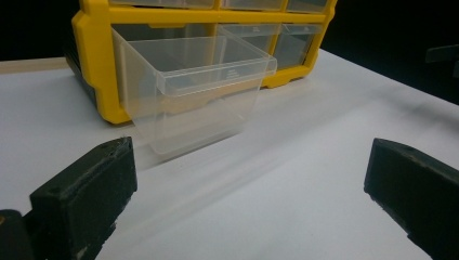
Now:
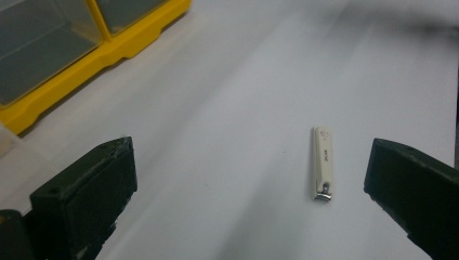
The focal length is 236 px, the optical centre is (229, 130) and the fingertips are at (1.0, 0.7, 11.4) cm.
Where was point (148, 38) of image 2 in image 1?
[282, 81]
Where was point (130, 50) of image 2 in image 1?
[272, 83]
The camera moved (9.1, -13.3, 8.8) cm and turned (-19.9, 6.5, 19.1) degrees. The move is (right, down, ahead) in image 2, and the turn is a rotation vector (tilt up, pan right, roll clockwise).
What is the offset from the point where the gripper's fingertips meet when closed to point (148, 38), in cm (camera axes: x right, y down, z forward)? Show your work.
Match in image 1: (282, 81)
Lens distortion: small
With the camera's turn undone = (282, 81) rotated by (19.9, -6.5, -19.1) degrees = (224, -25)
Disparity in x = 224 - 148 = 76 px
Pixels from centre = 224 - 229 = -5 px
Depth = (focal length · move right - pixels from centre · move ahead) / disparity = (236 · 9.1 - (-5) · 8.8) / 76 = (2147.6 - (-44)) / 76 = 2191.6 / 76 = 28.8 cm
Right of the camera = (x - centre x) · depth / focal length = (148 - 229) · 28.8 / 236 = -9.9 cm
Down from the camera = (y - centre y) · depth / focal length = (38 - 130) · 28.8 / 236 = -11.2 cm
Offset = (right, down, depth) - fingertips = (-9.9, -11.2, 28.8) - (1.0, 0.7, 11.4) = (-10.9, -11.9, 17.4) cm
Would the fingertips close on that exact spot? no
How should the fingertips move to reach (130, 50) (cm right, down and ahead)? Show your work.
Match in image 1: (272, 83)
Lens distortion: small
With the camera's turn undone = (272, 83) rotated by (19.9, -6.5, -19.1) degrees = (214, -19)
Disparity in x = 214 - 130 = 84 px
Pixels from centre = 214 - 229 = -15 px
Depth = (focal length · move right - pixels from centre · move ahead) / disparity = (236 · 9.1 - (-15) · 8.8) / 84 = (2147.6 - (-132)) / 84 = 2279.6 / 84 = 27.1 cm
Right of the camera = (x - centre x) · depth / focal length = (130 - 229) · 27.1 / 236 = -11.4 cm
Down from the camera = (y - centre y) · depth / focal length = (50 - 130) · 27.1 / 236 = -9.2 cm
Offset = (right, down, depth) - fingertips = (-11.4, -9.2, 27.1) - (1.0, 0.7, 11.4) = (-12.4, -9.9, 15.7) cm
Would the fingertips close on that exact spot? no
